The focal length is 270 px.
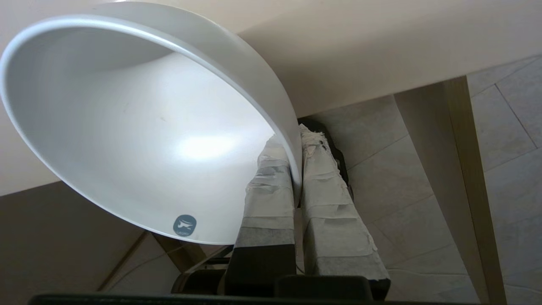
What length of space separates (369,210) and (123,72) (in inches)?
55.40

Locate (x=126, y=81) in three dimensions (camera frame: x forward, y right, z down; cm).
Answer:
(12.9, -7.0, -3.4)

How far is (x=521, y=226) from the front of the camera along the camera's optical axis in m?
1.276

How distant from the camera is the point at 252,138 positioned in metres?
0.149

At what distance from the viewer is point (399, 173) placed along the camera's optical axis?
1257 mm

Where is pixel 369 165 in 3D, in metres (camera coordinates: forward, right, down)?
(1.273, 0.441, 0.057)

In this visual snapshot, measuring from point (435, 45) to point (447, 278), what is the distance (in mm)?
1716

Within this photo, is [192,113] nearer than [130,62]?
No

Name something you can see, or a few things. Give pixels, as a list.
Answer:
- dish [140, 127]

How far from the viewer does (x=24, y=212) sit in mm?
1007

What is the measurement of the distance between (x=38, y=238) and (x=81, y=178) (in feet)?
4.060

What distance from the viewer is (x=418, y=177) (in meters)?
1.243

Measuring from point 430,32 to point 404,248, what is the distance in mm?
1524

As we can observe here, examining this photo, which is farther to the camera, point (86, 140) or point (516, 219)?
point (516, 219)

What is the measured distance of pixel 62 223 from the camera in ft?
3.593

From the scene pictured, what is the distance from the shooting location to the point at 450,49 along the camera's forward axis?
6.05 inches

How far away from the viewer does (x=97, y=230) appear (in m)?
1.226

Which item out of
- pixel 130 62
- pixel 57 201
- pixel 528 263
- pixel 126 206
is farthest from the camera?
pixel 528 263
